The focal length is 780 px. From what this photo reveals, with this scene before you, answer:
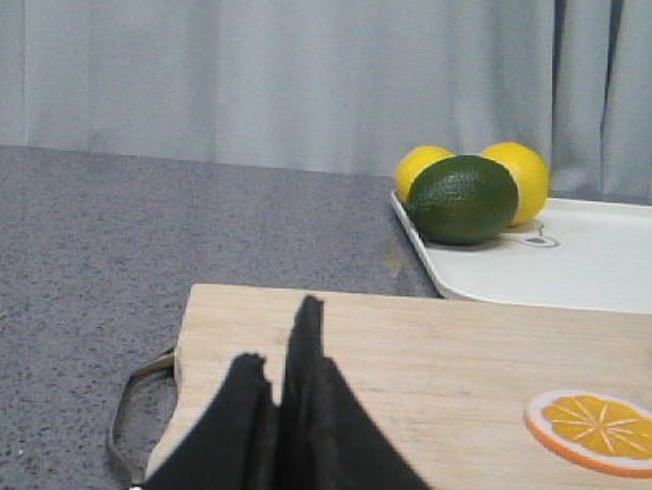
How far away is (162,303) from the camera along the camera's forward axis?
428mm

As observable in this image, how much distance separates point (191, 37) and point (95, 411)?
0.496m

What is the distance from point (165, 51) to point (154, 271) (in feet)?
1.088

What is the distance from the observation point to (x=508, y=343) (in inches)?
15.28

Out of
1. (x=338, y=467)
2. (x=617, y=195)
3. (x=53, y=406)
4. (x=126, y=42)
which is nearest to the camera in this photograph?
(x=338, y=467)

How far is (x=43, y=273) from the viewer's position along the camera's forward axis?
1.487 ft

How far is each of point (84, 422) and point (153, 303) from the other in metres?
0.126

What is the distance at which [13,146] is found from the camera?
0.755m

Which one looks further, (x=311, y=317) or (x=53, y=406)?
(x=53, y=406)

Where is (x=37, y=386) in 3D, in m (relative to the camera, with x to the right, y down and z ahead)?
(-0.124, 0.060, 0.330)

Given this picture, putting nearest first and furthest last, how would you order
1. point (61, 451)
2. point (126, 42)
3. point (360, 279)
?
point (61, 451) → point (360, 279) → point (126, 42)

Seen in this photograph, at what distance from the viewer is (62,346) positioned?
366 millimetres

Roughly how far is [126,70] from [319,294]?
414 millimetres

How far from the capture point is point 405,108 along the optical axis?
2.552 ft

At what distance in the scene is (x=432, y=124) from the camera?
786mm

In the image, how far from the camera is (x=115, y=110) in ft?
2.453

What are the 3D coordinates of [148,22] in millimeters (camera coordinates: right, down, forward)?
(-167, -209, 723)

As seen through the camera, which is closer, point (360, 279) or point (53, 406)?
point (53, 406)

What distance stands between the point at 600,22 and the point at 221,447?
29.67 inches

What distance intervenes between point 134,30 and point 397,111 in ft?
0.874

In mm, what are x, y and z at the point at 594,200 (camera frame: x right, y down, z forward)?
(267, -45, 793)

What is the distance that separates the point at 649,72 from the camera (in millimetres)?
781
